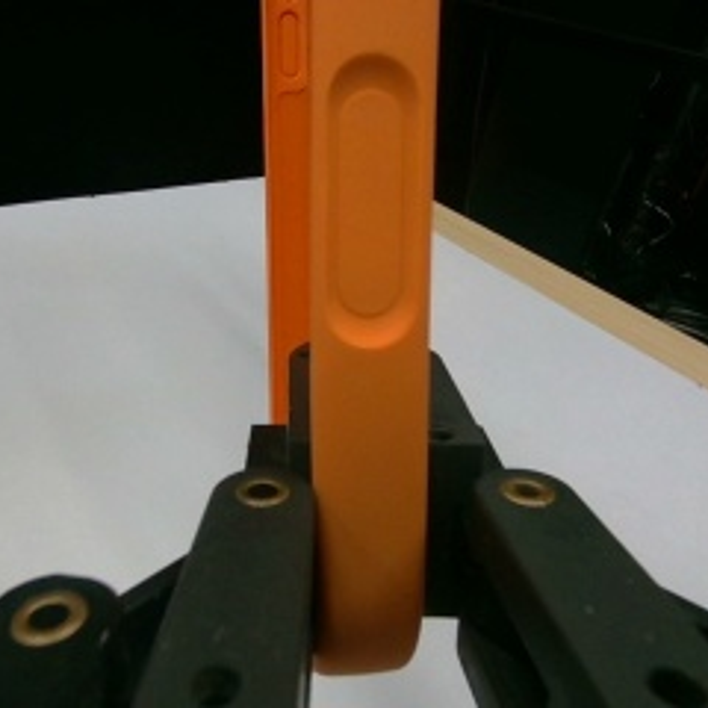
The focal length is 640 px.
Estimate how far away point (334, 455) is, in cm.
7.2
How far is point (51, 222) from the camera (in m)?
0.48
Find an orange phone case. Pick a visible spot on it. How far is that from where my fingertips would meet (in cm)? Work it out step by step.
Where the fingertips would meet: at (356, 390), depth ≈ 11.2 cm
Orange phone case: at (373, 36), depth ≈ 6.3 cm
Forward = object depth - fingertip depth = 6.3 - 11.2 = -4.9 cm
Right of the fingertips ≈ -0.2 cm
Down from the fingertips ≈ -3.8 cm
Distance = √(forward² + right² + down²) = √((-4.9)² + (-0.2)² + (-3.8)²) = 6.2 cm
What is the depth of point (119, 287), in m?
0.41
